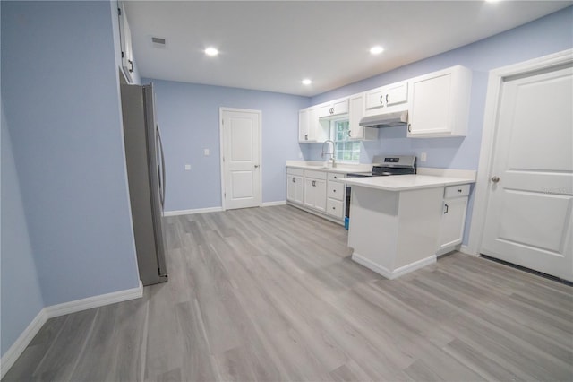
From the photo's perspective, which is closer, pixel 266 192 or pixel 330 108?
pixel 330 108

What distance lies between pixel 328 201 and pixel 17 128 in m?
3.63

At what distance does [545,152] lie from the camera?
228 centimetres

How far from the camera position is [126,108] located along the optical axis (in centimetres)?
190

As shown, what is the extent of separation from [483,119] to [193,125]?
4380mm

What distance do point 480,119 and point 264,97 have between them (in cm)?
374

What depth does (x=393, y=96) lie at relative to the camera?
323cm

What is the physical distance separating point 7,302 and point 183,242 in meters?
1.83

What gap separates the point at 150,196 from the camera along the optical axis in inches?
80.8

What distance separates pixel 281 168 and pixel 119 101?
3859 mm

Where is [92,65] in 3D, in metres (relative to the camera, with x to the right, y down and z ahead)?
(-1.33, -0.86, 1.62)

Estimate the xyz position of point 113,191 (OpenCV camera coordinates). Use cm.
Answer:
(-130, 0, 177)

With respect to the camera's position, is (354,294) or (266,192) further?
(266,192)

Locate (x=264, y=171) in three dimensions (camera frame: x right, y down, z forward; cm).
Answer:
(-49, -43, 522)

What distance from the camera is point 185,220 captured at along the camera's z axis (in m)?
4.23

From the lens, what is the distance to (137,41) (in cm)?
276

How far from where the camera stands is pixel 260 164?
515 centimetres

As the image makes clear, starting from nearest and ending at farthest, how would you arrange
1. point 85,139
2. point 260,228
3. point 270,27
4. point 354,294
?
point 85,139 < point 354,294 < point 270,27 < point 260,228

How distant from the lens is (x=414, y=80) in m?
2.96

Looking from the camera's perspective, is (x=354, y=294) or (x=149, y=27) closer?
(x=354, y=294)

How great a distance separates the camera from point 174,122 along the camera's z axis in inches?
170

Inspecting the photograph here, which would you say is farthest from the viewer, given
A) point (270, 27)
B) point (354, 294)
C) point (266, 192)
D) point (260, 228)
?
point (266, 192)

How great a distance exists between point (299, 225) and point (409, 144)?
6.75 ft
